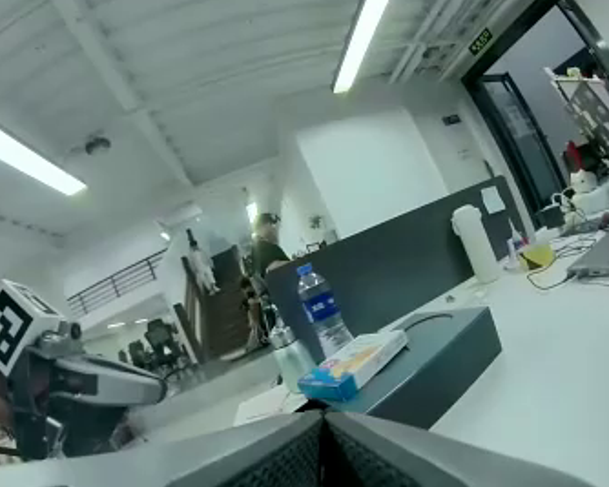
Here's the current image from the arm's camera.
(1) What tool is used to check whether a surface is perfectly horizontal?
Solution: A spirit level
(2) Work out how far the point at (x=371, y=15) is from the camera's viewpoint. Measure in cm.
Solution: about 159.2 cm
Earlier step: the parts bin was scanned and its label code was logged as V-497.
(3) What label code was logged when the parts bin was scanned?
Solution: The logged label code was V-497.
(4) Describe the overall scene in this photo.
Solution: It is a tilted view of a bright indoor workspace with white walls and long ceiling lights. A white desk with bottles, boxes and cables sits beside a dark divider. A person and a staircase are visible in the background.
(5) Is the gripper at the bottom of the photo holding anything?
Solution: No, the gripper does not appear to be holding anything.
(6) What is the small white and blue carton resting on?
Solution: A larger dark grey-green box
